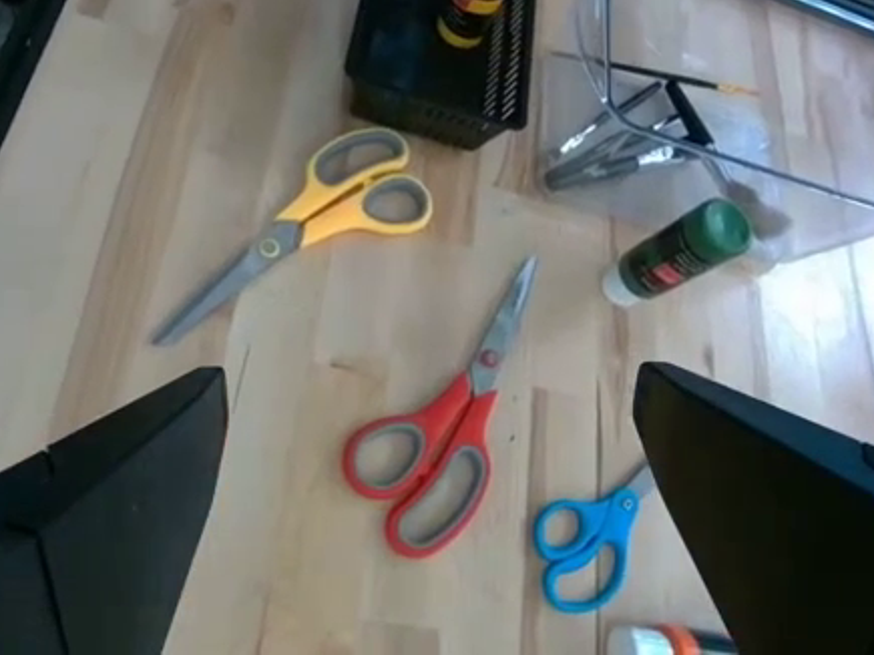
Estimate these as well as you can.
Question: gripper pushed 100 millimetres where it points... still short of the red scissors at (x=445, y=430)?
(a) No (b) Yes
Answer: (b)

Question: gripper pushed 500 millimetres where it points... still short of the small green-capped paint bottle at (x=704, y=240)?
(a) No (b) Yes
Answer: (a)

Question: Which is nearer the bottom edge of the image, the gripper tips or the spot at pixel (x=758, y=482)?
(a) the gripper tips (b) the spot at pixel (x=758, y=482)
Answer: (b)

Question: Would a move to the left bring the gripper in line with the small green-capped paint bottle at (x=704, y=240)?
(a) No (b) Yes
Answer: (a)

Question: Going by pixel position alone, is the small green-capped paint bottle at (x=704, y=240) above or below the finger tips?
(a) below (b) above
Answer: (b)

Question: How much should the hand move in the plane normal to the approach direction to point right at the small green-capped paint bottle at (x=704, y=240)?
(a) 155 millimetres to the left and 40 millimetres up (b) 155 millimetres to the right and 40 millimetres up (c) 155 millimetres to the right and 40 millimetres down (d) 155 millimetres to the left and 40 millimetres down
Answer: (c)

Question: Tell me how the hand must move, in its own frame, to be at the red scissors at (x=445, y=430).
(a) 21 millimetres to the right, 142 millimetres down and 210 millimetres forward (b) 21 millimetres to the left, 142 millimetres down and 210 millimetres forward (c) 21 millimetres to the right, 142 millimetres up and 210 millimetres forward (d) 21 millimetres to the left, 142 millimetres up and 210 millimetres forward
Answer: (a)

